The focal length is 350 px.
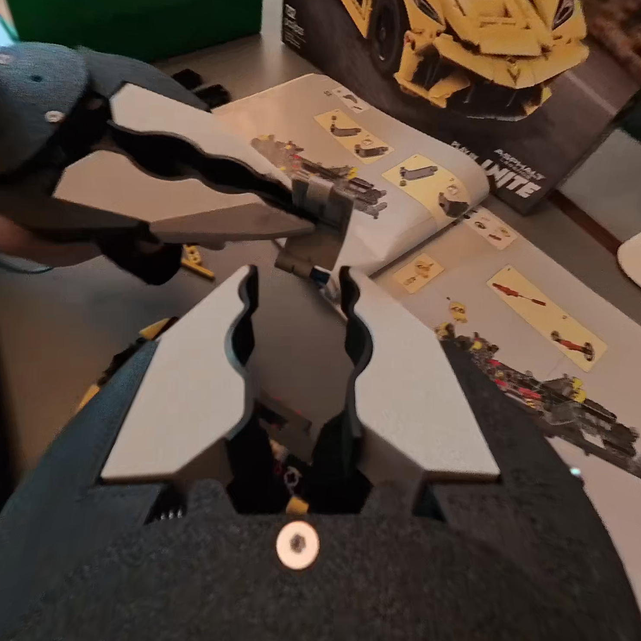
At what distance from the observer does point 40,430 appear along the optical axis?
0.717 ft

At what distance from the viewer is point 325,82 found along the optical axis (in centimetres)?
41.5

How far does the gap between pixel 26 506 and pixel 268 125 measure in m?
0.396

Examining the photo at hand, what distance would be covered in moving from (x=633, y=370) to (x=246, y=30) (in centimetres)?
56.2

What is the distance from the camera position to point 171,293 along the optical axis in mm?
271

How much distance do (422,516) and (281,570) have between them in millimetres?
32

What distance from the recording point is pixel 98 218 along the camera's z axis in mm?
127

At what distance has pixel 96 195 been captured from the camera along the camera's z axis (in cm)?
12.9

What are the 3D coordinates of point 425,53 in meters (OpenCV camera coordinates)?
(0.098, -0.252, 0.322)

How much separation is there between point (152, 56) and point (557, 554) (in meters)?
0.545

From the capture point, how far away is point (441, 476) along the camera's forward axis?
6.5cm

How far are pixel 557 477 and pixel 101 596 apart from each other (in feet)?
0.242

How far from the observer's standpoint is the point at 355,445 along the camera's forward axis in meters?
0.074

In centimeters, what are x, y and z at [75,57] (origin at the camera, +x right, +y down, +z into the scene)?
(-10.8, -11.6, 14.2)

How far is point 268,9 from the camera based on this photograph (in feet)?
1.574

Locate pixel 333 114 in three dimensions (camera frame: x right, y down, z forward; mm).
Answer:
(13, -236, 388)

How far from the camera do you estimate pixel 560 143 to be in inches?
11.40
